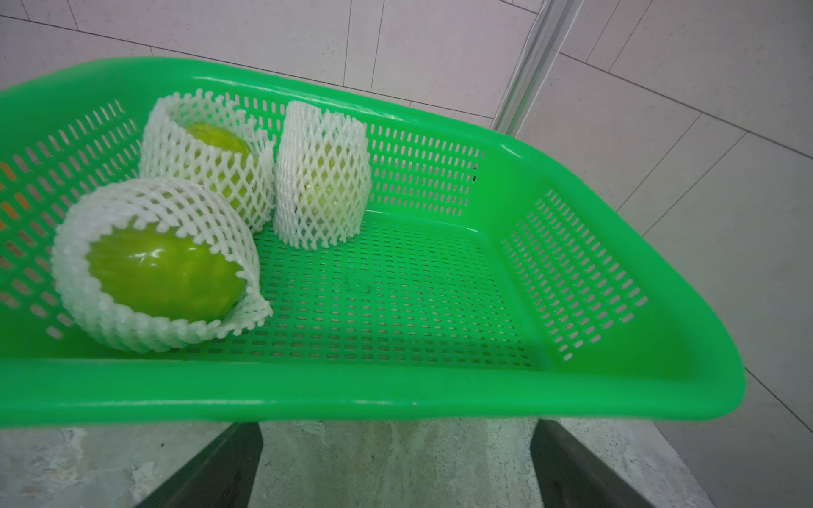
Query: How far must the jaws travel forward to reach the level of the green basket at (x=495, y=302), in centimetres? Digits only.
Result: 15.2
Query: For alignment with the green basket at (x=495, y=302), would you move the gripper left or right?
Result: right
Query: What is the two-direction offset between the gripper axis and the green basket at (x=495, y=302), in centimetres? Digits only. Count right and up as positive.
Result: [8.8, -5.0]
